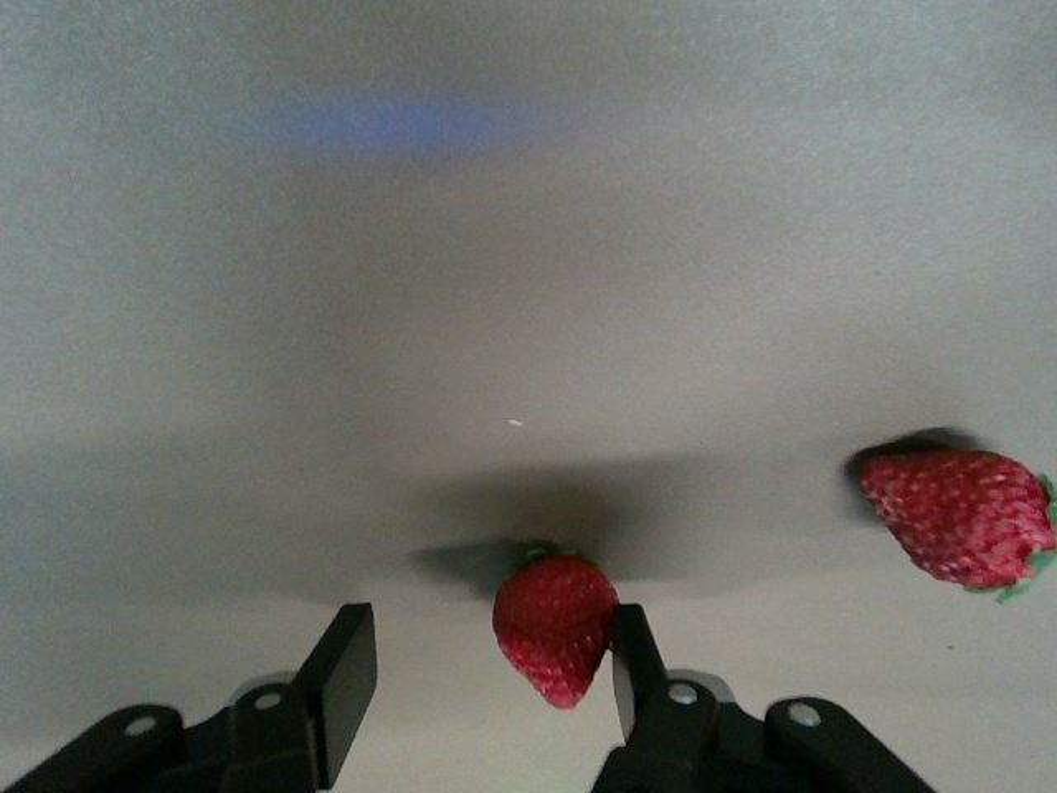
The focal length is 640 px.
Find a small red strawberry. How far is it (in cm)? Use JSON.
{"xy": [555, 626], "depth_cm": 14.6}
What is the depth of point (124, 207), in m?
0.117
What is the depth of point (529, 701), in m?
0.206
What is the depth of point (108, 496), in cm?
15.8
